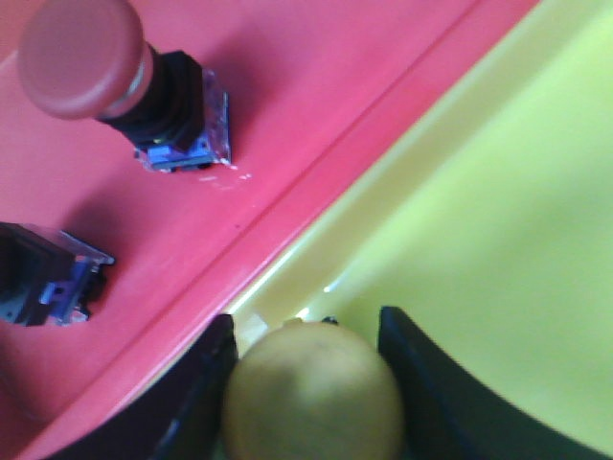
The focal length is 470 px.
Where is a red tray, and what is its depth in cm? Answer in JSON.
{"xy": [316, 86], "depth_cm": 19.4}
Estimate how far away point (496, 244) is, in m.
0.174
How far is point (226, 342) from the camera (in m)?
0.097
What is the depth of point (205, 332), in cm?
10.2
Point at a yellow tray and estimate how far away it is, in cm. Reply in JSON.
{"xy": [498, 210], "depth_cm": 17.6}
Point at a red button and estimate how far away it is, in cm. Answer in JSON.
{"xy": [80, 57], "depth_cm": 12.7}
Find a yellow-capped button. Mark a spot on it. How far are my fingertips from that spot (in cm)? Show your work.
Where the fingertips would meet: at (315, 348), depth ≈ 11.7 cm
Yellow-capped button: at (310, 399), depth ≈ 9.3 cm
Ahead = object depth - fingertip depth = 9.3 - 11.7 = -2.4 cm
Right of the fingertips ≈ -0.2 cm
Down from the fingertips ≈ 0.4 cm
Straight-line distance = sqrt(ahead^2 + right^2 + down^2) = sqrt((-2.4)^2 + (-0.2)^2 + 0.4^2) = 2.4 cm
